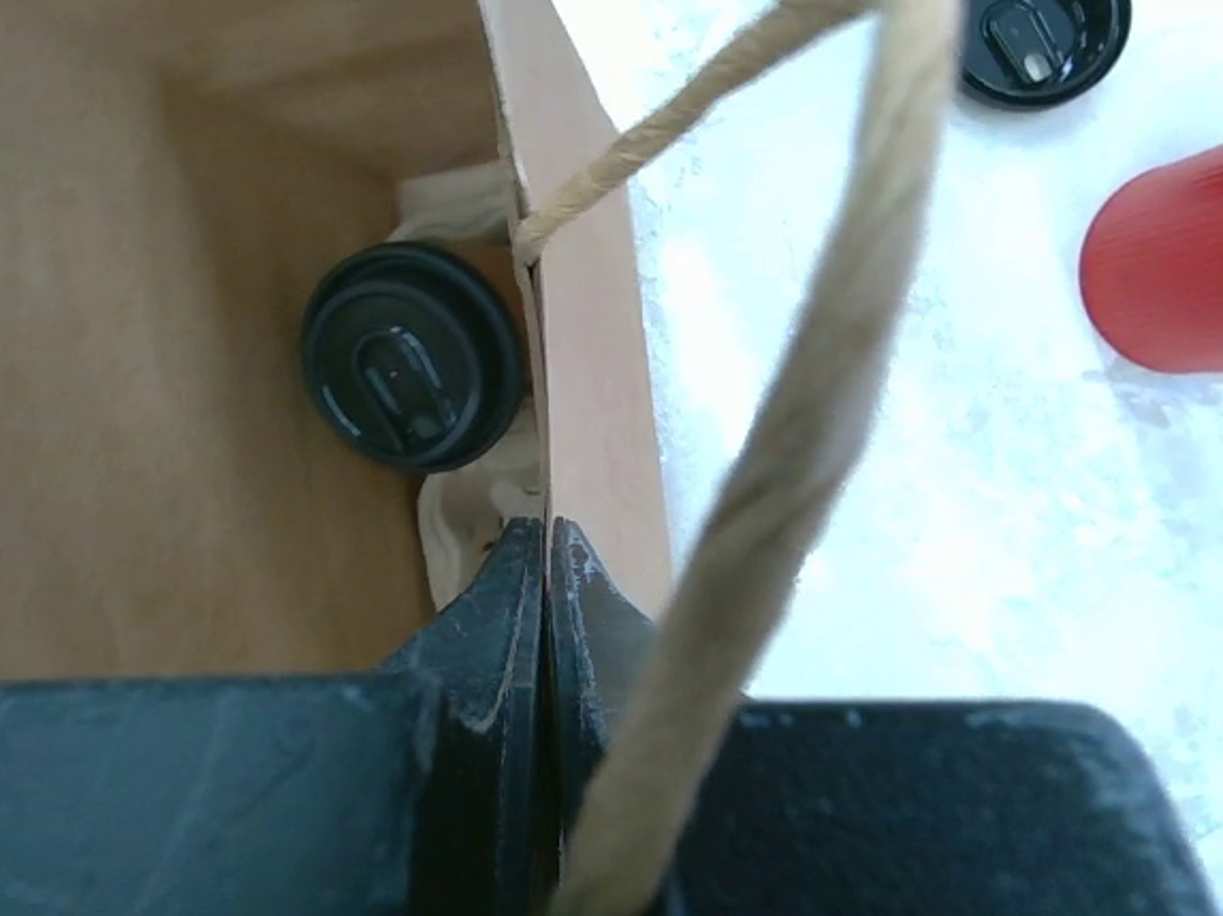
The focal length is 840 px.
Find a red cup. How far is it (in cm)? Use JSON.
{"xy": [1153, 240], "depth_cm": 37.2}
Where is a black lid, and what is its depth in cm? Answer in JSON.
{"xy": [1049, 7], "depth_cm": 41.1}
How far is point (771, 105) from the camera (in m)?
0.426
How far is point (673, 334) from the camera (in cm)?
43.5
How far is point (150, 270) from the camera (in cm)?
23.3
